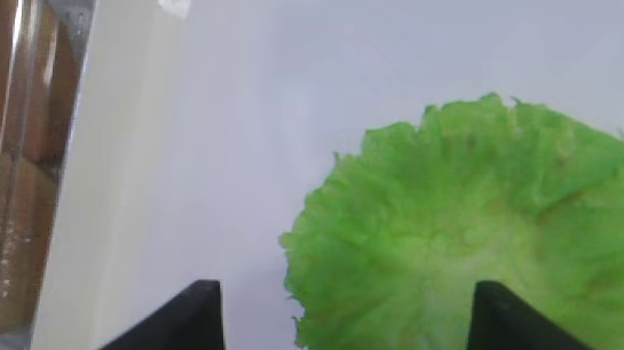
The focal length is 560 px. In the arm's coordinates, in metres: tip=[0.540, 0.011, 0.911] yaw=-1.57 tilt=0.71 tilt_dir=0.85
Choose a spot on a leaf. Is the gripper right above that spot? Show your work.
Leaf: pixel (471, 225)
Going straight down, the gripper lands at: (437, 302)
Offset right in the picture ≈ 0.010 m
Offset up in the picture ≈ 0.023 m
Picture right, in the arm's axes = (cos(yaw), sin(yaw)) = (cos(-1.57), sin(-1.57)) = (0.001, -1.000)
Picture up, in the arm's axes = (-sin(yaw), cos(yaw)) = (1.000, 0.001)
Move = offset right × picture right + offset up × picture up = 0.010 × (0.001, -1.000) + 0.023 × (1.000, 0.001) = (0.023, -0.010) m
New position = tip + move = (0.540, 0.011) + (0.023, -0.010) = (0.563, 0.001) m
Length of the move = √(0.023² + (-0.010)²) = 0.025 m
Lined up (within 0.02 m)? 0.025 ≥ 0.02, so no
